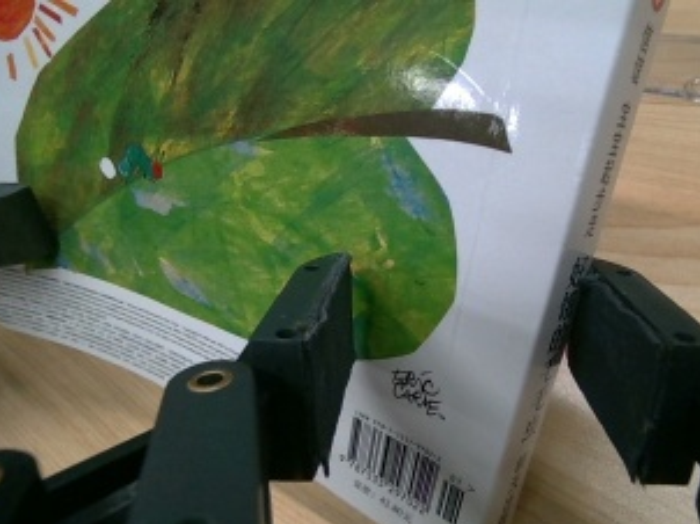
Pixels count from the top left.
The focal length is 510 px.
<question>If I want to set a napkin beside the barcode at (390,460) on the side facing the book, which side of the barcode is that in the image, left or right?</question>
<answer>left</answer>
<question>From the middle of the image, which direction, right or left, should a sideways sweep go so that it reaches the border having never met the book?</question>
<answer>right</answer>
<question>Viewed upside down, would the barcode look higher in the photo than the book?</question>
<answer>yes</answer>
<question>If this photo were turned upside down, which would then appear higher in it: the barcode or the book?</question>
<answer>the barcode</answer>
